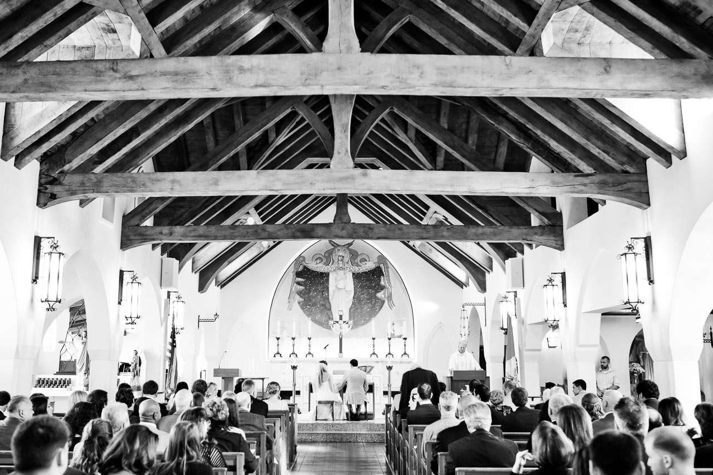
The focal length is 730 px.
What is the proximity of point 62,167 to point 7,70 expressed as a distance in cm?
367

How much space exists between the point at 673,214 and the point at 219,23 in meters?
5.49

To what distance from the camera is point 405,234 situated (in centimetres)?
1241

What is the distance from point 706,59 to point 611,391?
3177 millimetres

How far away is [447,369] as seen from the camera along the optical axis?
20.3 m

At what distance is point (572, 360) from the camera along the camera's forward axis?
11.7 meters

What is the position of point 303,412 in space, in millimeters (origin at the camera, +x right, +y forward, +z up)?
(-1385, 19211, -4593)

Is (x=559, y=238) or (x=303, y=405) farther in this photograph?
(x=303, y=405)

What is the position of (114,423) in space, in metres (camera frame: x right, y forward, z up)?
(-1.54, 4.62, -1.18)

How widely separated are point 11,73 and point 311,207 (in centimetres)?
1373

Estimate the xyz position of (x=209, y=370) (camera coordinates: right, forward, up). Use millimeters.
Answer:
(-4035, 19972, -3633)

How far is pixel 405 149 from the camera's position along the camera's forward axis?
1385 centimetres

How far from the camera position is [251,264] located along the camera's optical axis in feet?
68.6

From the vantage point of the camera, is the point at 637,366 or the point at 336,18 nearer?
the point at 336,18

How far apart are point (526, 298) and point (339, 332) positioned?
24.4ft

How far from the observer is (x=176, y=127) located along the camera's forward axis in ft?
32.3

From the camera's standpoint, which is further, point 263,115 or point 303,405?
point 303,405

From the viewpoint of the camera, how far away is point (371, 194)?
58.4 feet

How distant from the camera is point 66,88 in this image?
582 centimetres

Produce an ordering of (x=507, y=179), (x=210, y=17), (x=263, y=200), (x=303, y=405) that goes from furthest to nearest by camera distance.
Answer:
1. (x=303, y=405)
2. (x=263, y=200)
3. (x=507, y=179)
4. (x=210, y=17)

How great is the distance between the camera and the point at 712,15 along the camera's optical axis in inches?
238

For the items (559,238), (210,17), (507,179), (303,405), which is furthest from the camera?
(303,405)

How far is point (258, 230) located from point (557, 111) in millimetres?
5673
